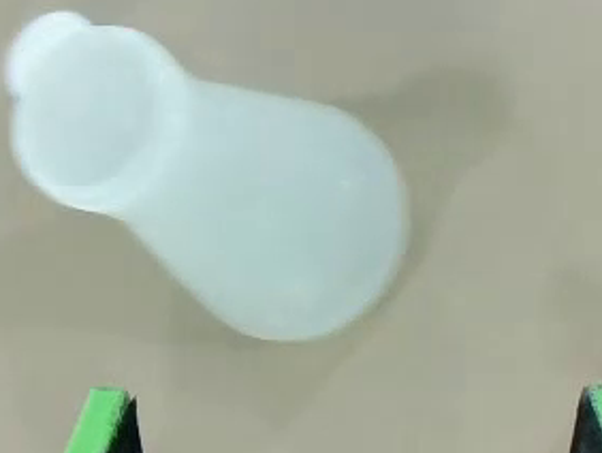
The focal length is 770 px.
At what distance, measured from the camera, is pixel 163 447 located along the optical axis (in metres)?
0.349

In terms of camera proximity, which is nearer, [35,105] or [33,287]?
[35,105]

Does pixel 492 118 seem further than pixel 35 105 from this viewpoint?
Yes

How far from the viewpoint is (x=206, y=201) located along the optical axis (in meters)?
0.216

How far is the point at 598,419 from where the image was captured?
127 mm

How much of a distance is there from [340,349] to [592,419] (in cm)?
20.4

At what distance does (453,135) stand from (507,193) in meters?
0.035

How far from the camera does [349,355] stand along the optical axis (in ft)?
1.080

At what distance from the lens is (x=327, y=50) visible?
35.4cm

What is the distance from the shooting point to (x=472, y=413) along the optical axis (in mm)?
308

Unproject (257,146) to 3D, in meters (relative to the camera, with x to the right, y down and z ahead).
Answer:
(-0.013, -0.024, 0.228)

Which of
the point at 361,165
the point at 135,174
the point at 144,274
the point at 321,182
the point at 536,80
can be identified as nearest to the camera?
the point at 135,174

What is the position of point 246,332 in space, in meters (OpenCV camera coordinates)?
(-0.024, 0.046, 0.336)

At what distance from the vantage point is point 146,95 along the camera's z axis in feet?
0.612

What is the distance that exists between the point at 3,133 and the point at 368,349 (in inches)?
9.21

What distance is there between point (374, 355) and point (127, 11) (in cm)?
21.9

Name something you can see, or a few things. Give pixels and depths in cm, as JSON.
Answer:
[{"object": "frosted translucent conical flask", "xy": [212, 197], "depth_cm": 21.8}]

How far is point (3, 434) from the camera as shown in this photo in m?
0.379
